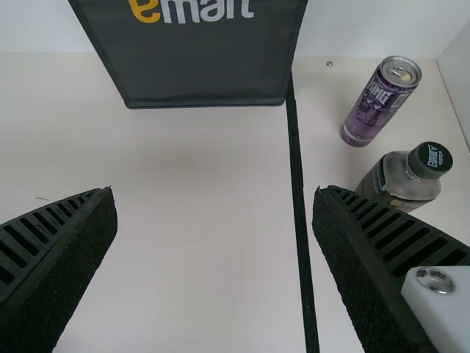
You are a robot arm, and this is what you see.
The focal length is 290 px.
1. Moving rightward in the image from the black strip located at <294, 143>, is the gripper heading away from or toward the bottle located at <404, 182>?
toward
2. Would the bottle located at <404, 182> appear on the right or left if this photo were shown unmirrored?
right
